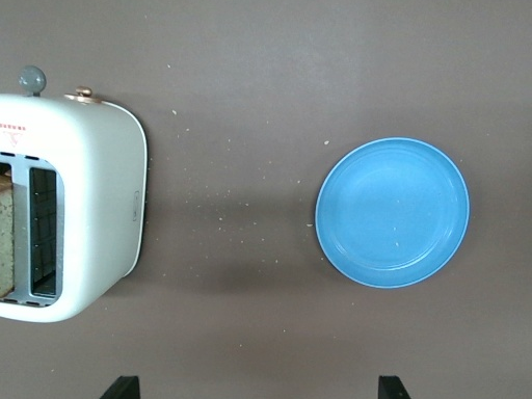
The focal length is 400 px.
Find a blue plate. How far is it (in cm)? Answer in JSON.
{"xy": [392, 212], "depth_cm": 53.4}
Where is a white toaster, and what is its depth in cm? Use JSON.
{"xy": [71, 150], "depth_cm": 36.3}
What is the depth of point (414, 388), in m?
0.61
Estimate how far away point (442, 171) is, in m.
0.51
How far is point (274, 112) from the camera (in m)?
0.51
